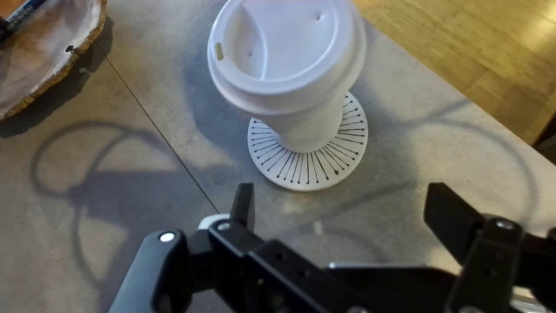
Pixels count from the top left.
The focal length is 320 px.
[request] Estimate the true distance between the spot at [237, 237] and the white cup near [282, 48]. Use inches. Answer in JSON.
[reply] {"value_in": 4.1}
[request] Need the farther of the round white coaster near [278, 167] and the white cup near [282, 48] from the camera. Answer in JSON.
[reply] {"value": "round white coaster"}
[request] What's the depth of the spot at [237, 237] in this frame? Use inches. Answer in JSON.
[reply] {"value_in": 4.3}
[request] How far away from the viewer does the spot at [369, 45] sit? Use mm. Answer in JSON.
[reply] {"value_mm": 296}
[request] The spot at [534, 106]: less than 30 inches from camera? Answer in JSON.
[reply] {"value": false}
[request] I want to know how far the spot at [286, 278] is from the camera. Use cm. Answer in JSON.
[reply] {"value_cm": 8.2}
